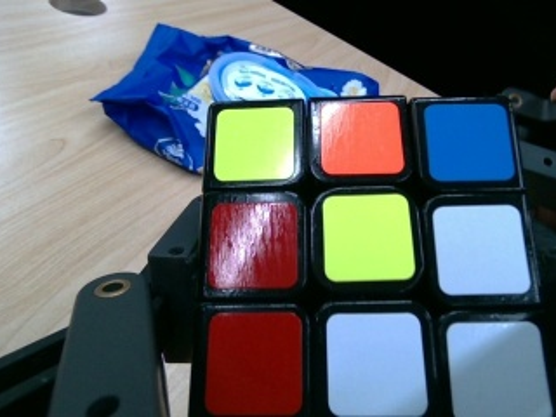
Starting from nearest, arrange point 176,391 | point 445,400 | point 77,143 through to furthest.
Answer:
point 445,400 < point 176,391 < point 77,143

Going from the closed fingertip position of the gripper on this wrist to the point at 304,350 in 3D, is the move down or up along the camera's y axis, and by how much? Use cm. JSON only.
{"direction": "down", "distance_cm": 1.8}

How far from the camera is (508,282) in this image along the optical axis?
65 millimetres

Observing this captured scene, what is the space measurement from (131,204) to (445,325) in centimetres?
21.2

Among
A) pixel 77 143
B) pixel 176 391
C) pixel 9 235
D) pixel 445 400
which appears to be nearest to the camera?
pixel 445 400

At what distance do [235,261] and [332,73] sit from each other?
309 millimetres

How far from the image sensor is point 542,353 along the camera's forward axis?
6.1 cm

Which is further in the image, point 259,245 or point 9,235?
point 9,235

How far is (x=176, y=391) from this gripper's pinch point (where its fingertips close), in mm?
116

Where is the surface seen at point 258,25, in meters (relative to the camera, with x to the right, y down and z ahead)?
(-0.024, -0.226, 0.466)

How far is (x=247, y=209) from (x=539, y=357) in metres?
0.058

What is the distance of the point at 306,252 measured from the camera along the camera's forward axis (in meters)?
0.072

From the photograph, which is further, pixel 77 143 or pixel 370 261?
pixel 77 143

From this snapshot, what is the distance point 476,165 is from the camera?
7.1 cm

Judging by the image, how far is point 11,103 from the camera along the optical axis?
272 mm

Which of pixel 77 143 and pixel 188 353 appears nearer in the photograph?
pixel 188 353

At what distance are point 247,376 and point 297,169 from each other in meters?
0.040

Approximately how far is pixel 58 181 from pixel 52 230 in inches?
1.47

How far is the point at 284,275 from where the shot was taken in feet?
0.235

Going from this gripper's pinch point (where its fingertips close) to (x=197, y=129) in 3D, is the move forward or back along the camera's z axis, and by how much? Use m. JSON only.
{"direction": "forward", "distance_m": 0.156}

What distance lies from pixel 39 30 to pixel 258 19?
0.241 m

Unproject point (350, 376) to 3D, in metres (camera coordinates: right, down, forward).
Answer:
(0.013, 0.030, 0.066)

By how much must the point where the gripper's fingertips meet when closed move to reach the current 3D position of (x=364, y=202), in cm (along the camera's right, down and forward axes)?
(-0.2, -0.9, -4.0)

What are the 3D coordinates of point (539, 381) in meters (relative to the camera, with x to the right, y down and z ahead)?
(0.044, 0.029, 0.060)

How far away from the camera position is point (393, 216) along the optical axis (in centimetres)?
7.1

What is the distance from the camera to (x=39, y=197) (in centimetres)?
22.6

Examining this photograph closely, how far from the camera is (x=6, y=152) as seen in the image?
9.56 inches
